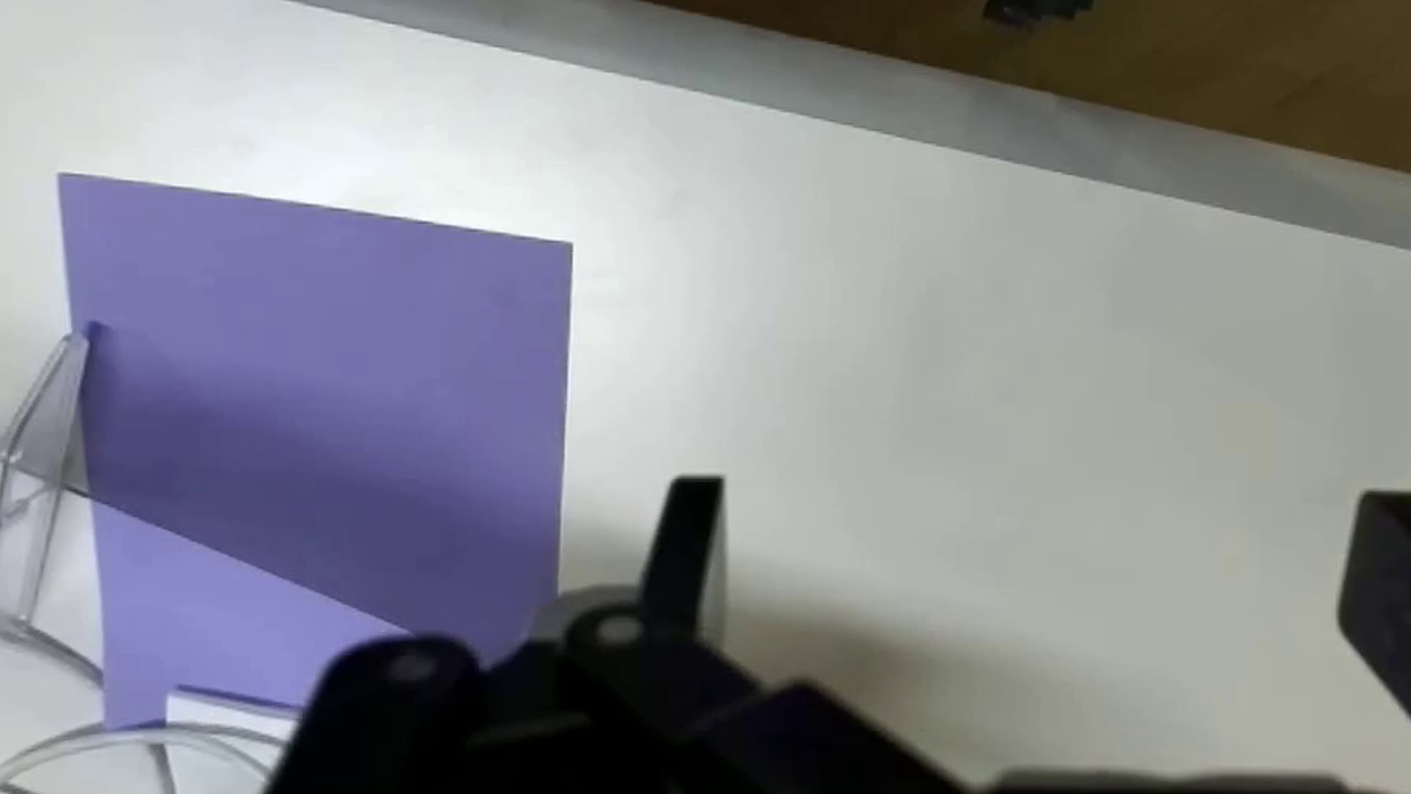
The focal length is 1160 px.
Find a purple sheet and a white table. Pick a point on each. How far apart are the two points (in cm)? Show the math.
Purple sheet: pixel (323, 422), depth ≈ 61.9 cm
White table: pixel (1040, 377), depth ≈ 60.0 cm
Offset in the image plane ≈ 38.1 cm
Depth offset = 61.9 − 60.0 = 1.9 cm
Total distance = √(offset in the image plane² + depth offset²) = √(38.1² + 1.9²) = 38.1 cm
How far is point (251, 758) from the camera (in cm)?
67.9
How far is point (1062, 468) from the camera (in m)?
0.618
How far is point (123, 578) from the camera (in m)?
0.654
